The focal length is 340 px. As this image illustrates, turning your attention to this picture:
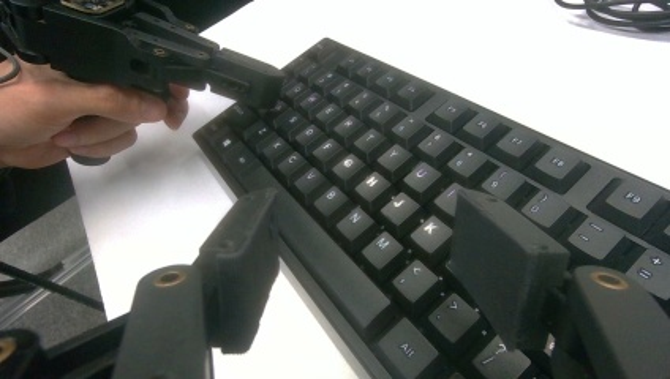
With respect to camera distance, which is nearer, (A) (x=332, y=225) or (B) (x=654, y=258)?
(B) (x=654, y=258)

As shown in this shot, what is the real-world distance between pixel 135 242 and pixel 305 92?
5.75 inches

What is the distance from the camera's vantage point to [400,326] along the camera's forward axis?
12.5 cm

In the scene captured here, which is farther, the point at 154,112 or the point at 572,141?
the point at 154,112

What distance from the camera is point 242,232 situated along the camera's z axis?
0.075m

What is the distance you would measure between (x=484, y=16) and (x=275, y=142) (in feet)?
0.622

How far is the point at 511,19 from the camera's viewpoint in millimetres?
249

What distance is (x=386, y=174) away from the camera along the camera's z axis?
17.0 centimetres

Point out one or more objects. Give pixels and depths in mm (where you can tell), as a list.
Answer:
- letter keys [372,149]: 179 mm
- coiled cable [615,13]

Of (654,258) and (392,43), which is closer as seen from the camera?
(654,258)

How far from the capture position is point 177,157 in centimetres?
25.8

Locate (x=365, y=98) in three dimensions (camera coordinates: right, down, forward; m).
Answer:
(0.019, -0.054, 0.204)

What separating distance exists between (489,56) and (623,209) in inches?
5.68

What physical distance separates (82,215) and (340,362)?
0.721ft

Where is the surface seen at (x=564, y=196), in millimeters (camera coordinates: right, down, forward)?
(93, 3, 138)

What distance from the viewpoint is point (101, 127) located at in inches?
8.46

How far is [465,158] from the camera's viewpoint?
0.520 feet

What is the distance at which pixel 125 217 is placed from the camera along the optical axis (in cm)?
23.4
